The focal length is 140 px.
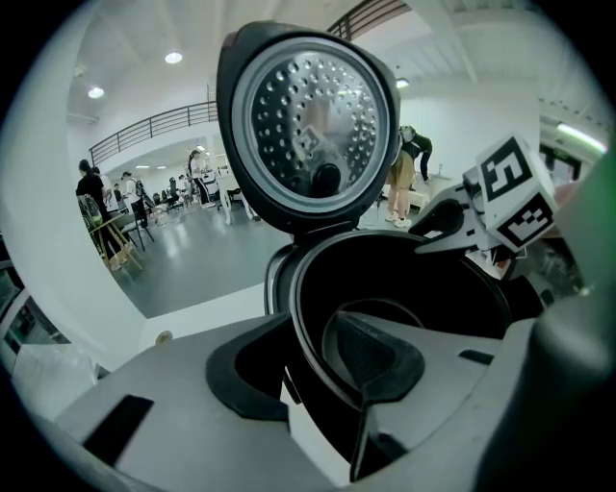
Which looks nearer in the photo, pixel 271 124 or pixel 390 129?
pixel 271 124

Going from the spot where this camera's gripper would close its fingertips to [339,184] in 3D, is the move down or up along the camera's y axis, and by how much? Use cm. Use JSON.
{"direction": "up", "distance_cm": 14.3}

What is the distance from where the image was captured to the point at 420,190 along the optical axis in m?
2.079

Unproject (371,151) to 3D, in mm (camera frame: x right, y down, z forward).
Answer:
(97, -151, 203)

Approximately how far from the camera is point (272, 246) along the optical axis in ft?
5.576

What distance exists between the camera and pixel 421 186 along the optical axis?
6.730ft

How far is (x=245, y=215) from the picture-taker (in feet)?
8.255

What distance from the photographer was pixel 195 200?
366.8 centimetres

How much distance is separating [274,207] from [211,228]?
8.638 ft

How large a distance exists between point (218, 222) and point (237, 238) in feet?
2.895

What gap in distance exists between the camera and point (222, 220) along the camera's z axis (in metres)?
2.416

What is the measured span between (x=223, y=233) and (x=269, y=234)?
2.534 feet

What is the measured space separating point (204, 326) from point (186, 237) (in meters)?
2.479

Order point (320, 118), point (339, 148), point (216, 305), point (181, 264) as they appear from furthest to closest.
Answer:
point (181, 264) → point (216, 305) → point (339, 148) → point (320, 118)

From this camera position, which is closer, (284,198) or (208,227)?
(284,198)

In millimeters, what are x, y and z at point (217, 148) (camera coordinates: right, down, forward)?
(-3067, -3099, 3713)

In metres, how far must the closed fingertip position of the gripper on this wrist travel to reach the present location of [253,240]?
1.862

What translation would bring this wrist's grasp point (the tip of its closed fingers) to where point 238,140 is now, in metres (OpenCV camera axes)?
(-0.078, -0.153, 0.004)

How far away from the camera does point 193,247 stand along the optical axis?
171.5 centimetres

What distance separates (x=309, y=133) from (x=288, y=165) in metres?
0.048

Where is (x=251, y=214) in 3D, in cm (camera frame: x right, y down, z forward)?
(-97.5, -47.1, 223.9)

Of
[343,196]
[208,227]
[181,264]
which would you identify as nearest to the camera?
[343,196]

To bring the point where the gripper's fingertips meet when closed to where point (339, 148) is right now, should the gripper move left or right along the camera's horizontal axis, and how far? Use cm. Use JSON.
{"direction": "right", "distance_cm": 3.0}

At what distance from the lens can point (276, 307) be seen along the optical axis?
127 millimetres

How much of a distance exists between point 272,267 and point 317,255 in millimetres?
67

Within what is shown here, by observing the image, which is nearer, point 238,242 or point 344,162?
point 344,162

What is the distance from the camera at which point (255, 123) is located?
11.6 cm
